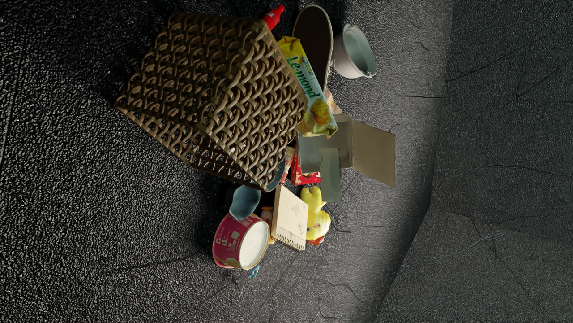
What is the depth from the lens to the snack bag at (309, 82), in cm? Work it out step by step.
Edges: (283, 37), (321, 135)
Physical span parallel to the image plane ≈ 24.3 cm
Apparent span = sqrt((321 - 283)^2 + (135 - 37)^2) = 105 px
Focal length ≈ 410 px
Depth = focal length * physical span / apparent span = 410 * 24.3 / 105 = 94.9 cm
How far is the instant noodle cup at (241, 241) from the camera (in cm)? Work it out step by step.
Edges: (213, 241), (268, 241)
Physical span parallel to the image plane ≈ 15.2 cm
Apparent span = 268 - 213 = 55 px
Depth = focal length * physical span / apparent span = 410 * 15.2 / 55 = 113.3 cm
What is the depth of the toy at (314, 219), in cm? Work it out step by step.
Edges: (312, 186), (320, 242)
Physical span parallel to the image plane ≈ 20.1 cm
Apparent span = sqrt((320 - 312)^2 + (242 - 186)^2) = 57 px
Depth = focal length * physical span / apparent span = 410 * 20.1 / 57 = 144.6 cm
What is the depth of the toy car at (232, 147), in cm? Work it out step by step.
Edges: (214, 140), (245, 140)
Physical span parallel to the image plane ≈ 7.6 cm
Apparent span = 245 - 214 = 31 px
Depth = focal length * physical span / apparent span = 410 * 7.6 / 31 = 100.5 cm
